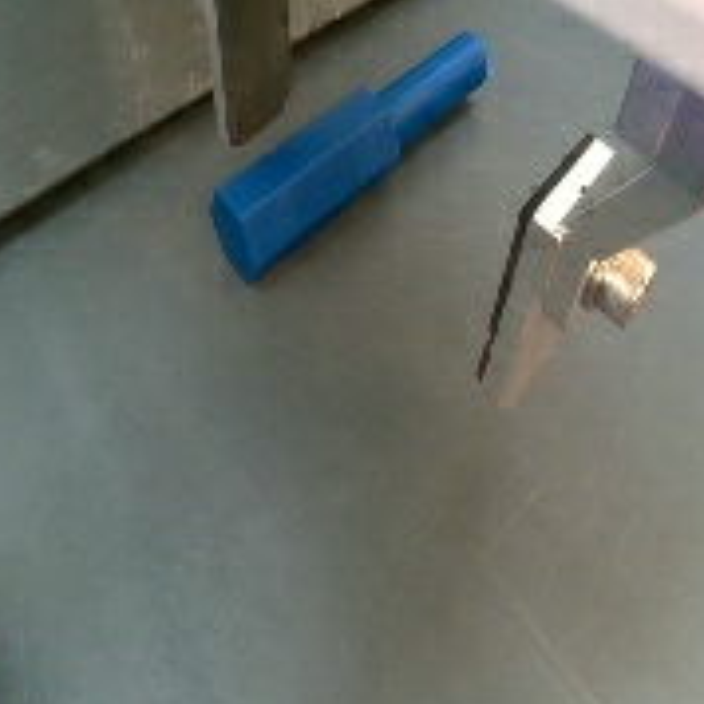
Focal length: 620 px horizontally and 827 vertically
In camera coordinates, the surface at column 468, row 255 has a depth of 7 inches.
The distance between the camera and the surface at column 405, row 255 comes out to 7 inches.
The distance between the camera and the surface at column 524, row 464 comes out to 6 inches.
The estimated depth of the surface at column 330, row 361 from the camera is 7 inches.
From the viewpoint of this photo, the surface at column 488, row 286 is 7 inches away.
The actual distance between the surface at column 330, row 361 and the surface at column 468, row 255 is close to 2 inches.
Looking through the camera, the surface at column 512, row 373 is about 5 inches away.
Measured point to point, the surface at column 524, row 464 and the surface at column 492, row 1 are 6 inches apart.
